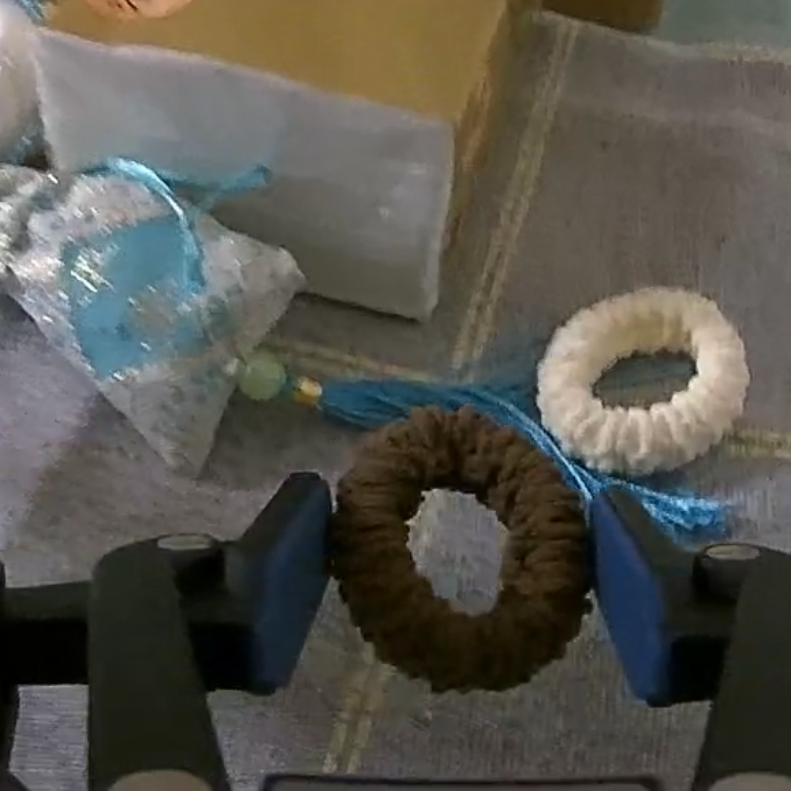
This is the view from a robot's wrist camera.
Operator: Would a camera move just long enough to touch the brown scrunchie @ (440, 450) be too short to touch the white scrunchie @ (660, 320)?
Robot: yes
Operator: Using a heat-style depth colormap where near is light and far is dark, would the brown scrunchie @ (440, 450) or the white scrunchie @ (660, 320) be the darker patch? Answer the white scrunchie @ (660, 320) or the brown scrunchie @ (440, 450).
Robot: the white scrunchie
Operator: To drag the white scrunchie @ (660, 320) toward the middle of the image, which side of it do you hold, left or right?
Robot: left
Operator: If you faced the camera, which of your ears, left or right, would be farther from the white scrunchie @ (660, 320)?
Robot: right
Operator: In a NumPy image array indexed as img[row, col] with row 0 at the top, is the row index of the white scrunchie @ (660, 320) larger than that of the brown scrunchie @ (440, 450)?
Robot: no
